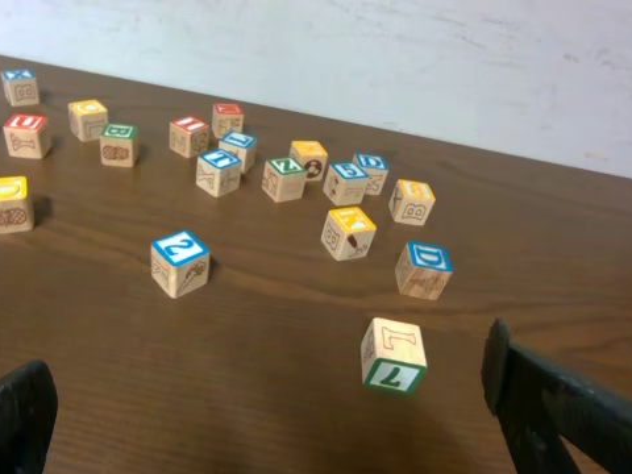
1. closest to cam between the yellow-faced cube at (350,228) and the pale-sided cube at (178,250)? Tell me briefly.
I'd say the pale-sided cube.
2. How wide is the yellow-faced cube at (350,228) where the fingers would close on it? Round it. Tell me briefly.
About 4 centimeters.
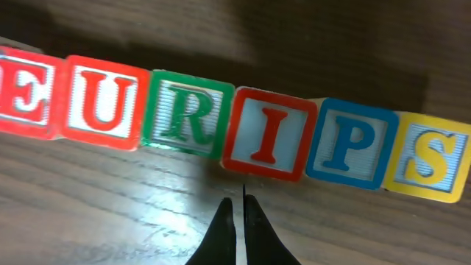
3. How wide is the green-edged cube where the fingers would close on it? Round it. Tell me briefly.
About 3 centimeters.
